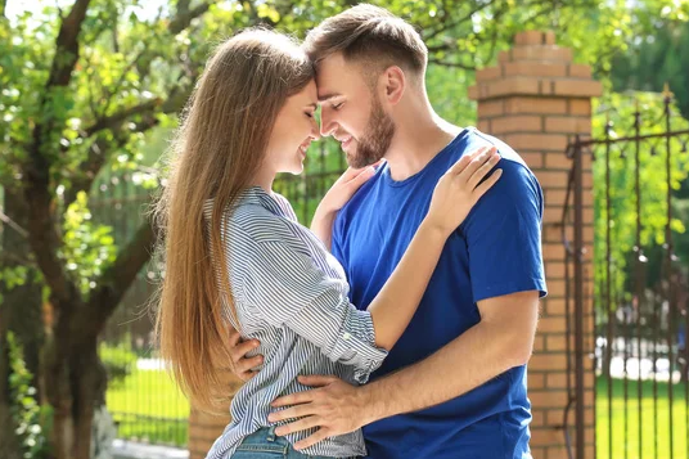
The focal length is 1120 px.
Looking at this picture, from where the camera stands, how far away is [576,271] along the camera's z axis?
5.84 m

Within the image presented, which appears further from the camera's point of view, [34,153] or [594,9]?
[594,9]

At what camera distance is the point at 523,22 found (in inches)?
379

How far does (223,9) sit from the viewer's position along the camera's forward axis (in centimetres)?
639

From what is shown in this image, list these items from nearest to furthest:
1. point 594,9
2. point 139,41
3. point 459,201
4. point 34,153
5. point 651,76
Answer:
1. point 459,201
2. point 34,153
3. point 139,41
4. point 594,9
5. point 651,76

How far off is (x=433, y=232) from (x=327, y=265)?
267 mm

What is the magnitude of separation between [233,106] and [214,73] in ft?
0.36

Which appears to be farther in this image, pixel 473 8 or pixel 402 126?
pixel 473 8

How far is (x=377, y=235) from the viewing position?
286 cm

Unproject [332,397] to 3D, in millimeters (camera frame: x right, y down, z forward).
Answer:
(-27, 370, 2476)

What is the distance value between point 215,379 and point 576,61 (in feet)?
30.0

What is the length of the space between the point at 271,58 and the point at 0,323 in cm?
673

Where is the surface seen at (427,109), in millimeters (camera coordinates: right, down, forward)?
(211, -304, 2857)

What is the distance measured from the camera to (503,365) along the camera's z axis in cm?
245

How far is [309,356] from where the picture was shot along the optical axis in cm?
255

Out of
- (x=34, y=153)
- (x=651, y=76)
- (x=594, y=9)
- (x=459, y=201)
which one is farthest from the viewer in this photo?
(x=651, y=76)

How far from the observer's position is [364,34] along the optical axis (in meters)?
2.78

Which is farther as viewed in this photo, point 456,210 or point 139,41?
point 139,41

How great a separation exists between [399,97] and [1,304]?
6556mm

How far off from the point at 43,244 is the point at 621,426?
9138 millimetres

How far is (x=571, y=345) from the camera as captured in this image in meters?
6.06

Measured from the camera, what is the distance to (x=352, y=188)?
318 centimetres

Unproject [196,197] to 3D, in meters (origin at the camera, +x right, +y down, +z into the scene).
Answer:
(-0.34, -0.07, 2.58)
